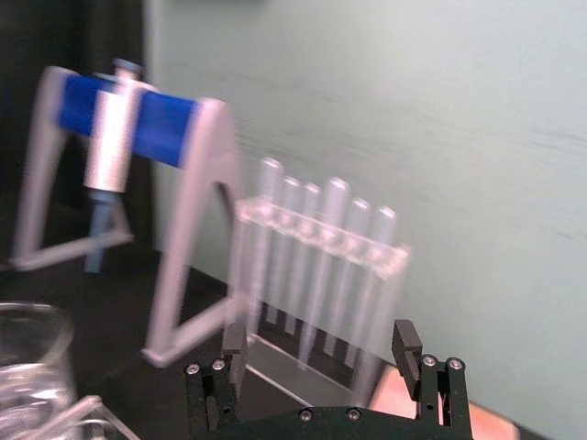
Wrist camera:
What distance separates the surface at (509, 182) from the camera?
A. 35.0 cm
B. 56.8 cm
B

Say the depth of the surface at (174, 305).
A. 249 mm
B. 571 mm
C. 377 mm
C

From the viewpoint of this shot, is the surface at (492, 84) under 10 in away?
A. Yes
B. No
B

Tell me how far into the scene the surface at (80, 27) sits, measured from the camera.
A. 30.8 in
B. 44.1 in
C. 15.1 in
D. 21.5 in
A

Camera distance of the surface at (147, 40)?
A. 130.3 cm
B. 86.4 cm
B

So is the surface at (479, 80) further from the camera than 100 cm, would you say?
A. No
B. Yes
A

